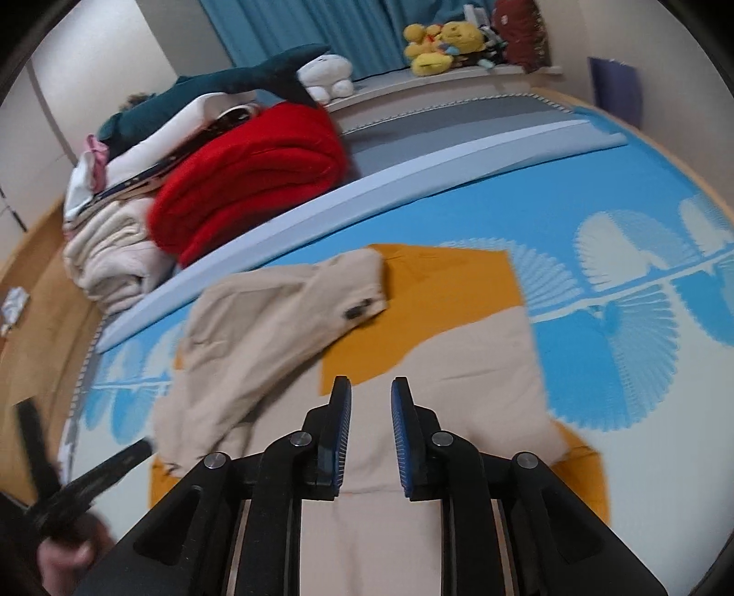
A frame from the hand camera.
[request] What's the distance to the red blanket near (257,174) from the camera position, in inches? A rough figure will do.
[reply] 21 inches, roughly.
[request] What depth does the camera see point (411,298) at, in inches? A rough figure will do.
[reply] About 14 inches.
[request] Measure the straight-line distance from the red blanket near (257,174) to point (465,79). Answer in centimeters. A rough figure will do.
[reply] Around 84 centimeters, point to point.
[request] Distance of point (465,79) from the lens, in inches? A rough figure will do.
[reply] Roughly 29 inches from the viewpoint.
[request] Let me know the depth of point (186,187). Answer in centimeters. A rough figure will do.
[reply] That's 51 centimeters.
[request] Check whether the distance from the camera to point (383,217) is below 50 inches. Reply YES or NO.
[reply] YES
